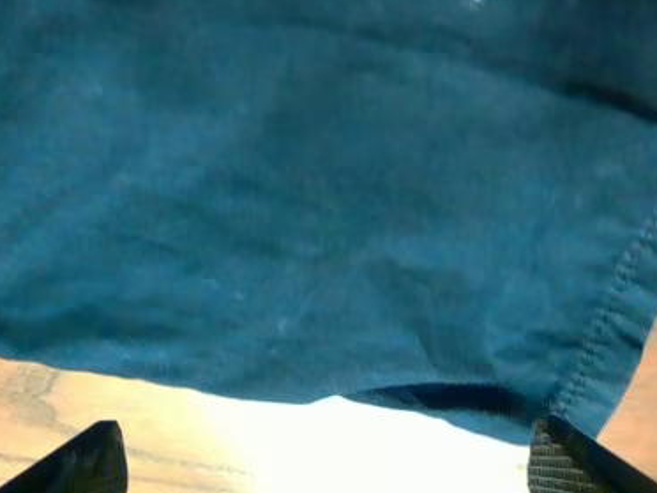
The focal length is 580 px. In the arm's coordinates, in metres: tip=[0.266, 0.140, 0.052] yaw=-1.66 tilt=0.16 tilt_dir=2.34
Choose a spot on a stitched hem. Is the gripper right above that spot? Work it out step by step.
Stitched hem: at (647, 276)
Spot straight below the gripper: (347, 274)
Error right in the picture ≈ 0.072 m
Error up in the picture ≈ 0.003 m
Picture right, in the arm's axes = (cos(yaw), sin(yaw)) = (cos(-1.66), sin(-1.66)) = (-0.089, -0.996)
Picture up, in the arm's axes = (-sin(yaw), cos(yaw)) = (0.996, -0.089)
Move = error right * picture right + error up * picture up = 0.072 * (-0.089, -0.996) + 0.003 * (0.996, -0.089) = (-0.003, -0.072) m
New position = tip + move = (0.266, 0.140) + (-0.003, -0.072) = (0.263, 0.068) m
Distance to move = sqrt((-0.003)^2 + (-0.072)^2) = 0.072 m
Lined up (within 0.02 m)? 0.072 >= 0.02, so no
